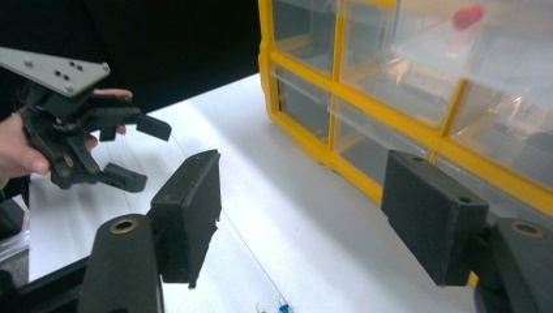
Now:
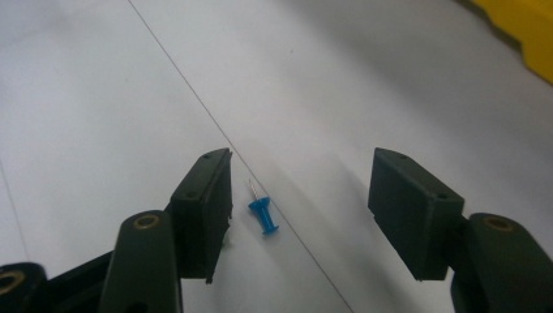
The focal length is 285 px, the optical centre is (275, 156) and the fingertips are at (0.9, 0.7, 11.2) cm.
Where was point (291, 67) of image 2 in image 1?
[297, 238]
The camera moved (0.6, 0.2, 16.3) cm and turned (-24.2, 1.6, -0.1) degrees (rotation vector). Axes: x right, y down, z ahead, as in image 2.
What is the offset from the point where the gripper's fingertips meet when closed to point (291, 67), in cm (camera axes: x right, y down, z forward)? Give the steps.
Match in image 1: (297, 238)
Lens distortion: small
With the camera's turn undone = (297, 238) rotated by (24.2, -1.6, 0.1) degrees = (288, 115)
Disparity in y = 115 - 67 = 48 px
Pixels from centre = 115 - 156 = -41 px
Depth = (focal length · move down - pixels from centre · move ahead) / disparity = (285 · 0.2 - (-41) · 16.3) / 48 = (57 - (-668.3)) / 48 = 725.3 / 48 = 15.1 cm
Right of the camera = (x - centre x) · depth / focal length = (291 - 275) · 15.1 / 285 = 0.8 cm
Down from the camera = (y - centre y) · depth / focal length = (67 - 156) · 15.1 / 285 = -4.7 cm
Offset = (right, down, depth) - fingertips = (0.8, -4.7, 15.1) - (0.9, 0.7, 11.2) = (-0.1, -5.4, 3.9) cm
Between the fingers? no
